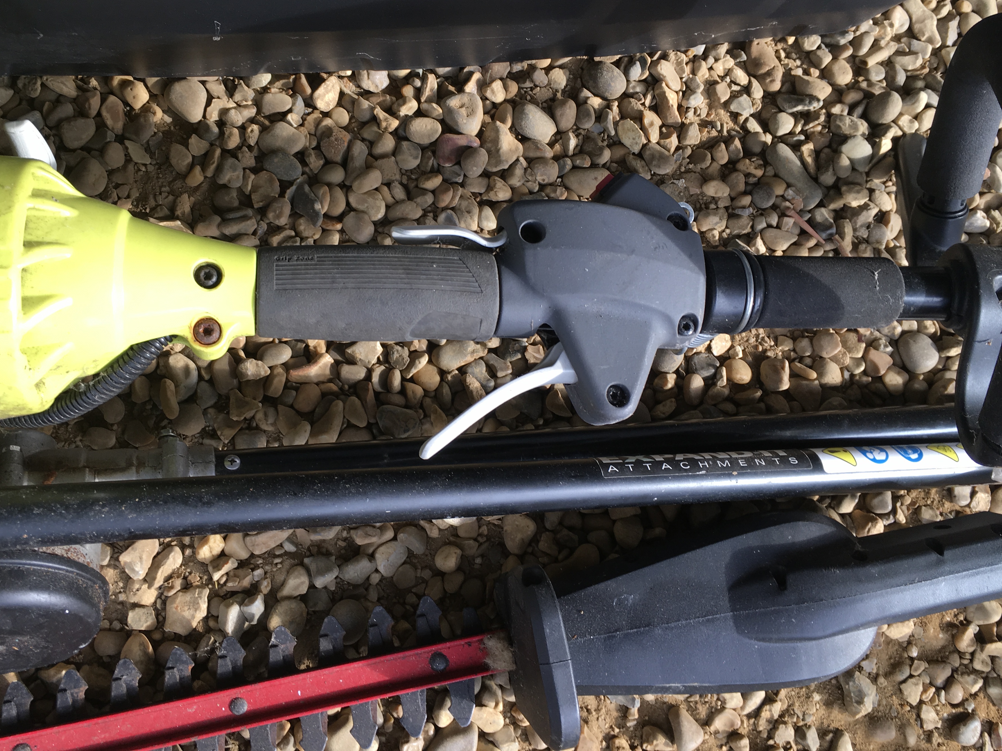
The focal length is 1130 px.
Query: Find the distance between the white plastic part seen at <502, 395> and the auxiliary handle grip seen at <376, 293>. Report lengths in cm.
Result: 8.3 centimeters
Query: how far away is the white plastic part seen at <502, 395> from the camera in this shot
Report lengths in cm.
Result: 57.4 centimeters
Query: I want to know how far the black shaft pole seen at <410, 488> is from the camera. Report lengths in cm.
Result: 61.8 centimeters
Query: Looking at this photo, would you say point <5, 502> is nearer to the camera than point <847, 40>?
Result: Yes
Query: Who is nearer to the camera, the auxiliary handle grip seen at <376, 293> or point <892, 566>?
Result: The auxiliary handle grip seen at <376, 293>
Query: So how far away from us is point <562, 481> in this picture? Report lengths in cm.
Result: 64.1 centimeters
